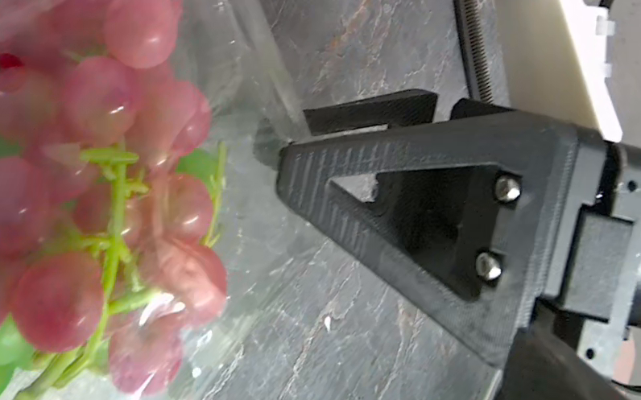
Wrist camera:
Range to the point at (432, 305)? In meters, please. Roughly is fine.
About 0.16 meters.
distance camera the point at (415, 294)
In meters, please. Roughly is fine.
About 0.17 meters.
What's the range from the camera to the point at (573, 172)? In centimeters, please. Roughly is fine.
About 15 centimeters.
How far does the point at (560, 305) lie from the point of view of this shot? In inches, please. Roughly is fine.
About 6 inches.
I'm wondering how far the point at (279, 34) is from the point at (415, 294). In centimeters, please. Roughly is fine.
About 15 centimeters.
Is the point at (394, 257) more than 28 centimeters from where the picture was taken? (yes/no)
No.
